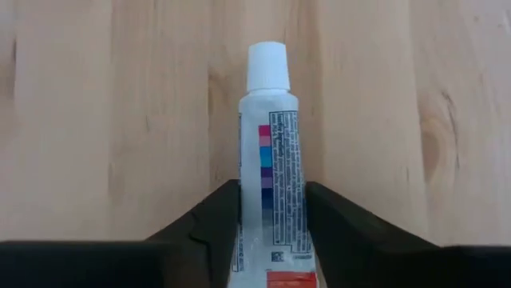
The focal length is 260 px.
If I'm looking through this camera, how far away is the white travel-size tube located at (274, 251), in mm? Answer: 91 mm.
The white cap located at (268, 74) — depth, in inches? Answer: 3.7 in.
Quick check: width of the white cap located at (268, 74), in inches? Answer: 0.6 in.
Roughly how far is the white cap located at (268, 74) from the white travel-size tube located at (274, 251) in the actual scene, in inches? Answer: 2.5 in.
